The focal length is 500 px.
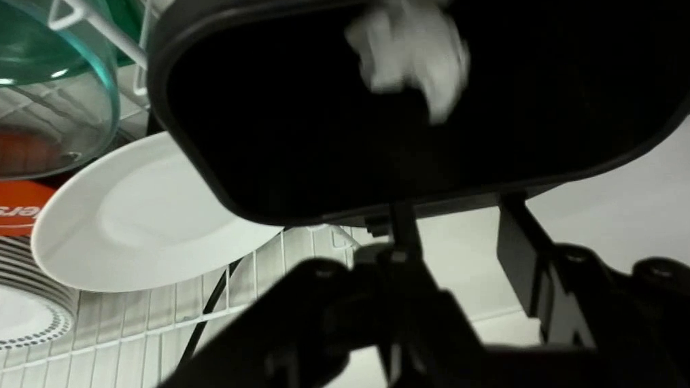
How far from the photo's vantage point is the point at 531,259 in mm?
136

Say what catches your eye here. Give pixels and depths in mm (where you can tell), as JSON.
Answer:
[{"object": "paper", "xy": [412, 53]}, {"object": "white plate", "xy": [151, 213], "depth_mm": 422}]

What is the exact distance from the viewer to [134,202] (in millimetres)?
406

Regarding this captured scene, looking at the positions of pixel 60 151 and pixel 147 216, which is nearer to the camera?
pixel 60 151

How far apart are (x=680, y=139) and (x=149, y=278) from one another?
0.532 meters

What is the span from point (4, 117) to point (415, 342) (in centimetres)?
36.2

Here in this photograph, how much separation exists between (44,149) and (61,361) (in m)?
0.315

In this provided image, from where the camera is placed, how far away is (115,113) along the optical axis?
10.37 inches

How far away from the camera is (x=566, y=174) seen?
22.2 cm

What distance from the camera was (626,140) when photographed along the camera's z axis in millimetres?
215

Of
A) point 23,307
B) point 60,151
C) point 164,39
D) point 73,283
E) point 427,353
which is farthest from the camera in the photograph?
point 23,307

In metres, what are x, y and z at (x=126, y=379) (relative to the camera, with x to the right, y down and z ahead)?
(-0.222, 0.190, 0.526)

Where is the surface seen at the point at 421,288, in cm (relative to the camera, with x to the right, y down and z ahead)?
(1.7, 2.0, 10.7)

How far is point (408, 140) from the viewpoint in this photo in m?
0.241

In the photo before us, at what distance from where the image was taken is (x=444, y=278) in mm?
505

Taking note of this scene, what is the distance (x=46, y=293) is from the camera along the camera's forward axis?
0.446 m

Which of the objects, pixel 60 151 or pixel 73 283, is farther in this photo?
pixel 73 283

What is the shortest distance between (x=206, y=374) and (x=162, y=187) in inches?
13.31
